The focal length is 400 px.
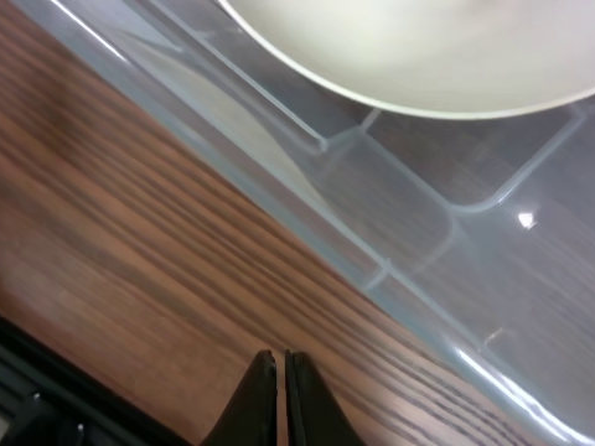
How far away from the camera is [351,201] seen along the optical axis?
21.4 centimetres

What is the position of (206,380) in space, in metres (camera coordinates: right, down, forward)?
(-0.060, 0.104, 0.263)

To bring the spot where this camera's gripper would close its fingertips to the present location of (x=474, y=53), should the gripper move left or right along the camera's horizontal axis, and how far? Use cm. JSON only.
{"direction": "right", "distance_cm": 7.1}

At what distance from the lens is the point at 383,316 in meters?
0.230

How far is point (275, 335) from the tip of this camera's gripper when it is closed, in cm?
15.4

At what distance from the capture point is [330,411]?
0.063 meters

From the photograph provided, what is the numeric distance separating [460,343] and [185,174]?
0.181 meters

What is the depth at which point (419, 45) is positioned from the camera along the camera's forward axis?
0.540 ft

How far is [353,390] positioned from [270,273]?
0.090 m

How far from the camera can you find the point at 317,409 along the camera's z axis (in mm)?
64

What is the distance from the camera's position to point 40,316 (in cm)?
27.2

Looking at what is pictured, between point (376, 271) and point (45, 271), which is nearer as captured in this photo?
point (376, 271)

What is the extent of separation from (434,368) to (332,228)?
0.334ft

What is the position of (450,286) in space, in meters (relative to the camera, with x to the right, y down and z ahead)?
(0.082, 0.034, 0.218)

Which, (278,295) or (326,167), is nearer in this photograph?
(326,167)

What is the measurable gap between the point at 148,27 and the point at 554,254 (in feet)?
0.785

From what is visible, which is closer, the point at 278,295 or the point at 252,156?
the point at 252,156

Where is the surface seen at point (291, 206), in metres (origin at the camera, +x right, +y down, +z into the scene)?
(-0.003, -0.009, 0.219)

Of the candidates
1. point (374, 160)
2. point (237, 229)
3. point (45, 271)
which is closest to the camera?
point (374, 160)

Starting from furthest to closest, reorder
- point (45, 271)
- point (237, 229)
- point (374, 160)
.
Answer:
point (45, 271), point (237, 229), point (374, 160)

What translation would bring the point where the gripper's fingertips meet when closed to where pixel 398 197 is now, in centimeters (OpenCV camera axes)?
(5.4, -4.8, 11.4)

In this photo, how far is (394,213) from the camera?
0.695ft

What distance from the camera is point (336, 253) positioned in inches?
8.78

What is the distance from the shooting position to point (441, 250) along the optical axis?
0.700 feet

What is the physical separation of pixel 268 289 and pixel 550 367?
0.162 metres

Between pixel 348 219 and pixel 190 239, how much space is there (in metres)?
0.094

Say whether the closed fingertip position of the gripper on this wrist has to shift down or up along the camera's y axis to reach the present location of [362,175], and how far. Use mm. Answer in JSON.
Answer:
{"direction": "up", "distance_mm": 59}
